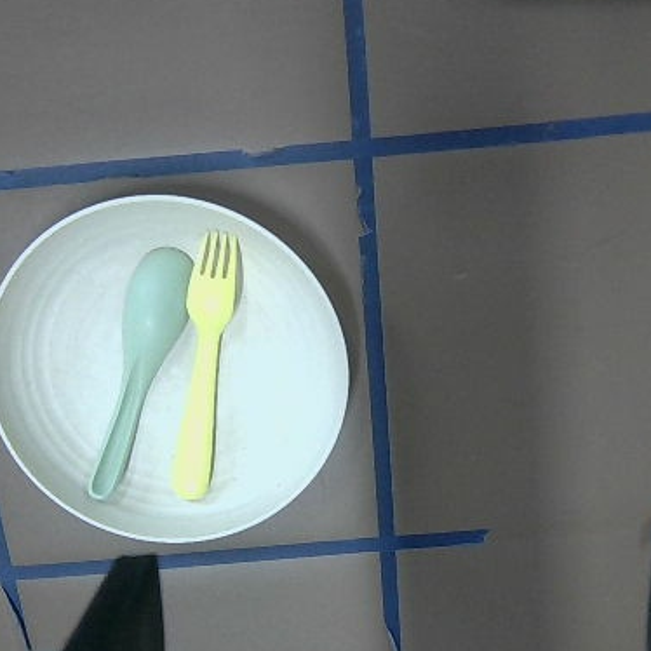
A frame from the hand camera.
Would shoving the fork at (213, 289) leftward bring it closer to the middle of the picture?
a: yes
b: no
Answer:
b: no
If the fork at (213, 289) gets towed away from the middle of the image, which side goes last, right or left?
a: left
b: right
Answer:
b: right
